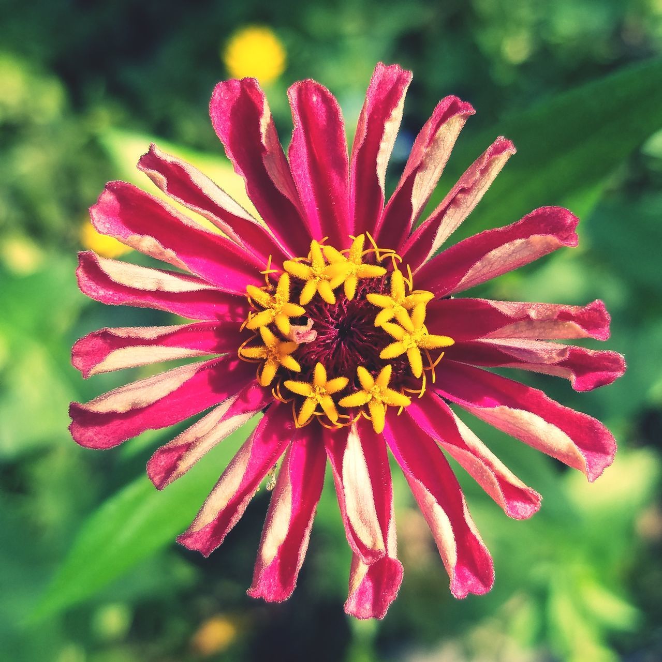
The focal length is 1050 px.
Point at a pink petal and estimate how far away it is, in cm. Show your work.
Position in the image: (442, 507)
Endpoints: (398, 417), (482, 593)
Size in the image = sqrt((482 - 398)^2 + (593 - 417)^2) = 195 px
Real size: about 2.1 cm
Depth = focal length * real size / size in the image = 1050 * 2.1 / 195 = 11.3 cm
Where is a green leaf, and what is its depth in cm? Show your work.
Position in the image: (134, 528)
Endpoints: (32, 616), (257, 419)
Size in the image = sqrt((257 - 32)^2 + (616 - 419)^2) = 299 px
Real size: about 3.7 cm
Depth = focal length * real size / size in the image = 1050 * 3.7 / 299 = 13.0 cm
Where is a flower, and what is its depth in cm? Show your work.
Position in the image: (337, 334)
Endpoints: (110, 183), (539, 497)
Size in the image = sqrt((539 - 110)^2 + (497 - 183)^2) = 532 px
Real size: about 6.0 cm
Depth = focal length * real size / size in the image = 1050 * 6.0 / 532 = 11.8 cm
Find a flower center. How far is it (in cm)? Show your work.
Position in the image: (342, 333)
Endpoints: (250, 312), (439, 359)
Size in the image = sqrt((439 - 250)^2 + (359 - 312)^2) = 195 px
Real size: about 2.3 cm
Depth = focal length * real size / size in the image = 1050 * 2.3 / 195 = 12.4 cm
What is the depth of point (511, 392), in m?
0.12
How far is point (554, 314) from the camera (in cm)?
10.9
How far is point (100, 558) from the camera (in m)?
0.13
